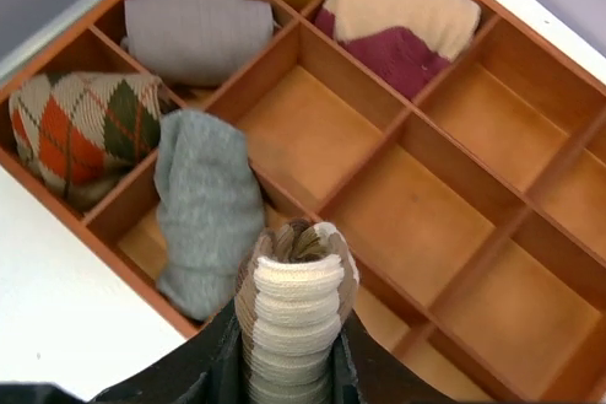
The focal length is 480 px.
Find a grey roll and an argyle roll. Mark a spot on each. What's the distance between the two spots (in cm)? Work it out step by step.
Grey roll: at (196, 28), depth ≈ 26.7 cm
Argyle roll: at (84, 124), depth ≈ 23.8 cm
Difference across the image ≈ 7.9 cm
Depth difference = 26.7 - 23.8 = 2.9 cm
Total distance = sqrt(difference across the image^2 + depth difference^2) = sqrt(7.9^2 + 2.9^2) = 8.4 cm
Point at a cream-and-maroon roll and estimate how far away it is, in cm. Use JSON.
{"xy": [396, 20], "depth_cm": 26.7}
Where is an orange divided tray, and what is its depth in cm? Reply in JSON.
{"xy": [501, 241], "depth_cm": 25.2}
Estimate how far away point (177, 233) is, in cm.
24.6
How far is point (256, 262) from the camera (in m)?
0.102
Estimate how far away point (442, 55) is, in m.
0.270
